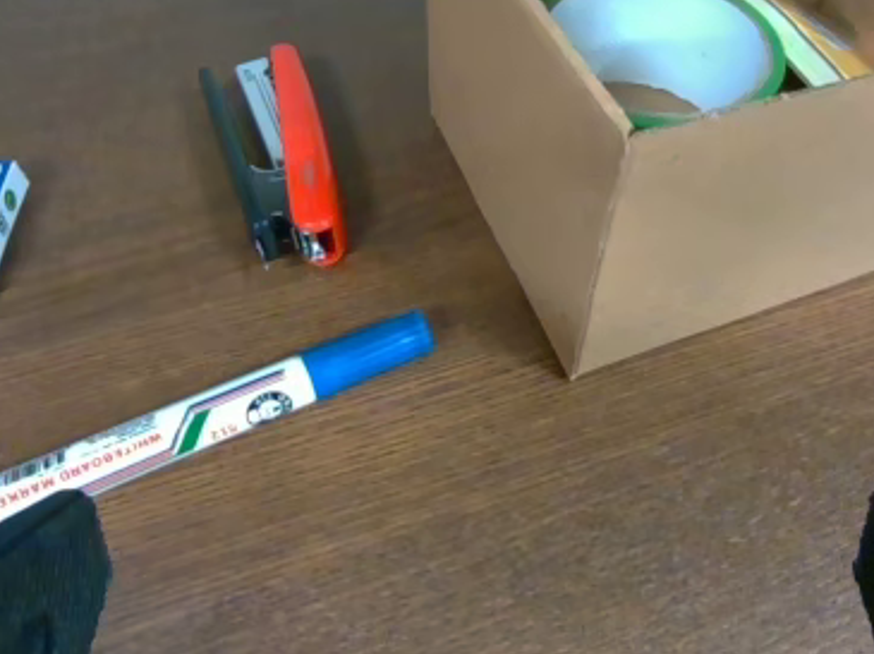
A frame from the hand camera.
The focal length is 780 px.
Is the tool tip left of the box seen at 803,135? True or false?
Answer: True.
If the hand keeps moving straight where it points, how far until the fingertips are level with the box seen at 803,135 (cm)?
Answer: 10.7
